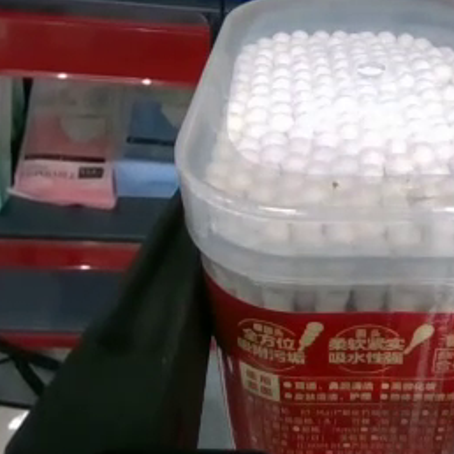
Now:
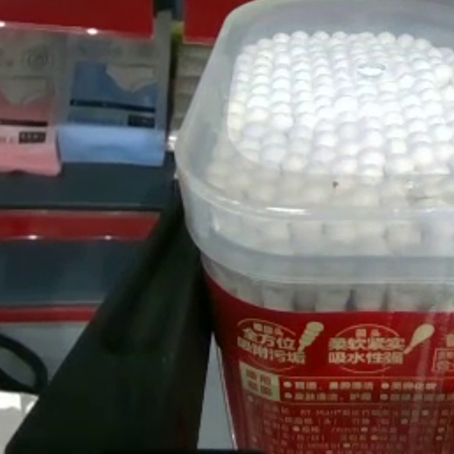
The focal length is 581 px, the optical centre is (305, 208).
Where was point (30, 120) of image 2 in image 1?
[89, 157]
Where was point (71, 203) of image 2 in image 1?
[124, 235]
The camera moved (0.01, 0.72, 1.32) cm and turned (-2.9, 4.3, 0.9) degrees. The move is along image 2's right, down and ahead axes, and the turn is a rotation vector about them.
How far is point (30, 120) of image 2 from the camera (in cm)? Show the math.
Match in image 1: (89, 157)
Lens distortion: small
Without the rotation = (89, 157) rotated by (2.9, -4.3, -0.9) degrees = (35, 129)
Parallax in y = 129 - 120 = 9 px, too small to triangulate
Depth by eye ~ 66.8 cm
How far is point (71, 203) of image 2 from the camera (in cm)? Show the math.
Match in image 1: (124, 235)
Lens distortion: small
Without the rotation = (124, 235) rotated by (2.9, -4.3, -0.9) degrees = (75, 209)
Parallax in y = 209 - 203 = 6 px, too small to triangulate
Depth by eye ~ 68.3 cm
